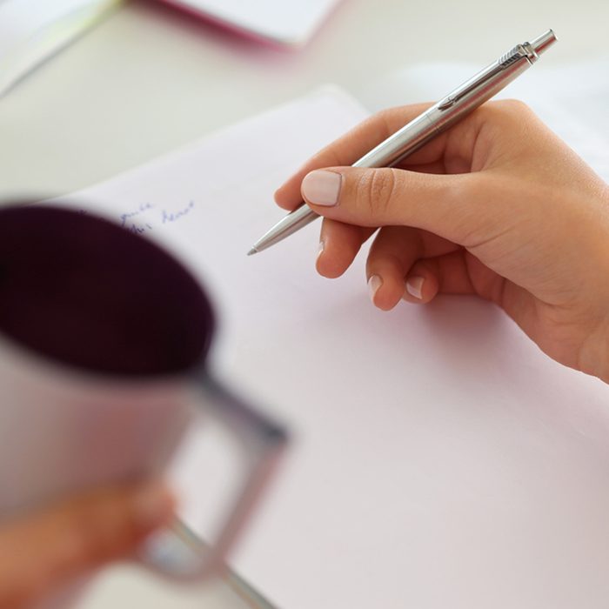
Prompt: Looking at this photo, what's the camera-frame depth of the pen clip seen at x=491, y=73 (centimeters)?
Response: Approximately 39.7 centimeters.

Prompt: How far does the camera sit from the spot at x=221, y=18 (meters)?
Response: Looks like 0.527 meters.

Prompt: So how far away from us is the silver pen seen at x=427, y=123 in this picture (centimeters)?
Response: Maybe 41.1 centimeters.

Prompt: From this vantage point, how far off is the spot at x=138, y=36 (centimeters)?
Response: 52.3 centimeters.

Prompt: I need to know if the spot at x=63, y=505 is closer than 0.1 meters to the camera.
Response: No

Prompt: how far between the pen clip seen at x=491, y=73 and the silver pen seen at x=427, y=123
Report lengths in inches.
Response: About 1.1 inches.

